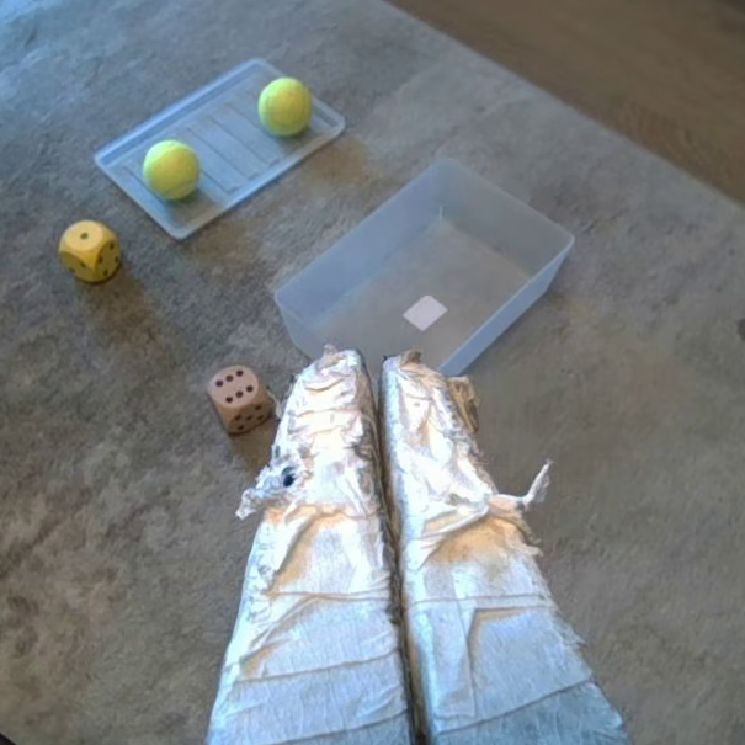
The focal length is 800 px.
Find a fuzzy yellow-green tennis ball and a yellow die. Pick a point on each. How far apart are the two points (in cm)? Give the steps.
Fuzzy yellow-green tennis ball: at (173, 160), depth ≈ 90.0 cm
Yellow die: at (90, 249), depth ≈ 85.9 cm
Difference across the image ≈ 13.8 cm
Depth difference = 90.0 − 85.9 = 4.1 cm
Total distance = √(difference across the image² + depth difference²) = √(13.8² + 4.1²) = 14.4 cm
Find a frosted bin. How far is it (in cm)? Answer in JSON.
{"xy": [441, 267], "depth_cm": 88.0}
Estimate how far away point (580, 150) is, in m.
0.954
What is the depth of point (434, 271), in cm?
87.9
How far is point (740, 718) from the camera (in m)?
0.649
